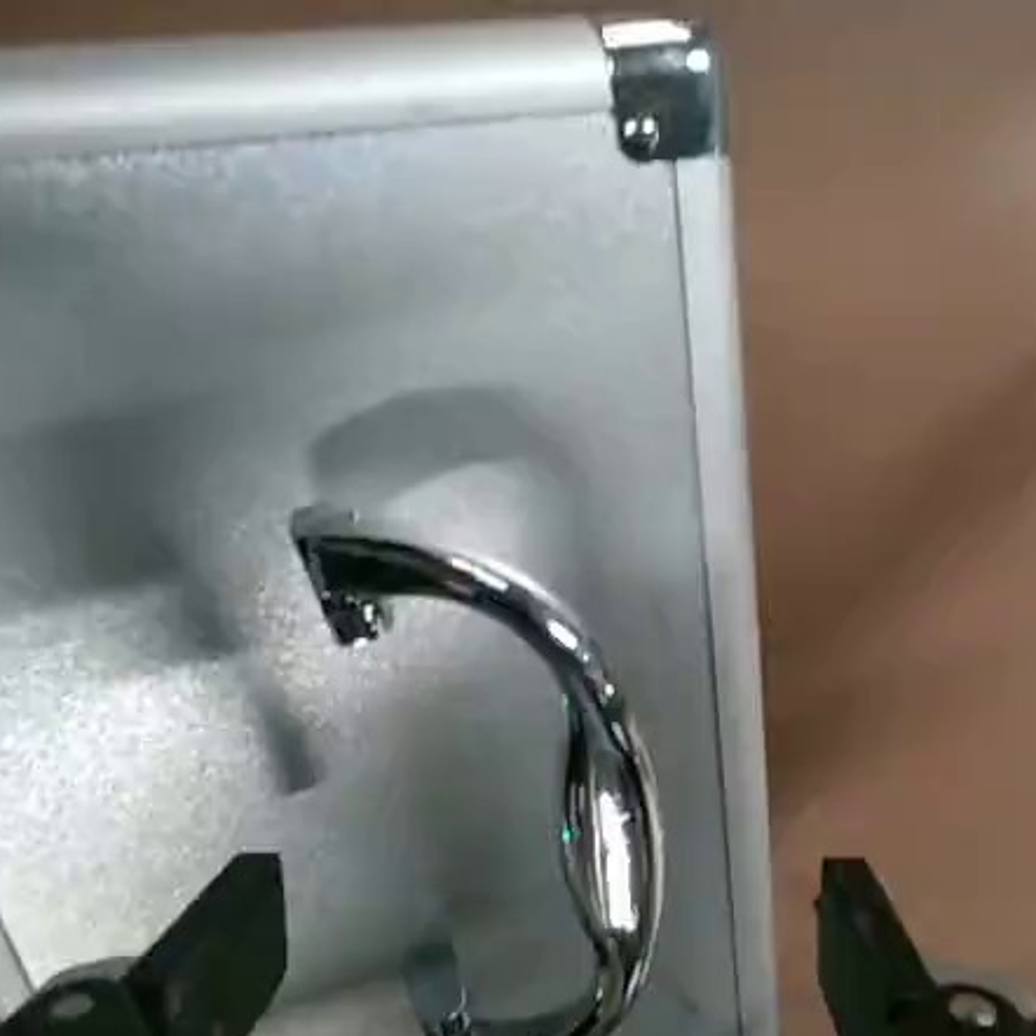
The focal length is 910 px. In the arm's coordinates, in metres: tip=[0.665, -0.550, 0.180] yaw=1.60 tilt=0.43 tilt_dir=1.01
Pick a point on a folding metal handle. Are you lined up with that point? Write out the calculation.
Folding metal handle: pixel (582, 777)
Going straight down, the gripper lands at: (528, 808)
Error right in the picture ≈ 0.006 m
Error up in the picture ≈ 0.013 m
Picture right, in the arm's axes = (cos(yaw), sin(yaw)) = (cos(1.60), sin(1.60)) = (-0.029, 1.000)
Picture up, in the arm's axes = (-sin(yaw), cos(yaw)) = (-1.000, -0.029)
Move = error right × picture right + error up × picture up = 0.006 × (-0.029, 1.000) + 0.013 × (-1.000, -0.029) = (-0.013, 0.006) m
Target = tip + move = (0.665, -0.550) + (-0.013, 0.006) = (0.652, -0.544) m
Distance to move = √((-0.013)² + 0.006²) = 0.014 m
Lined up (within 0.02 m)? 0.014 < 0.02, so yes
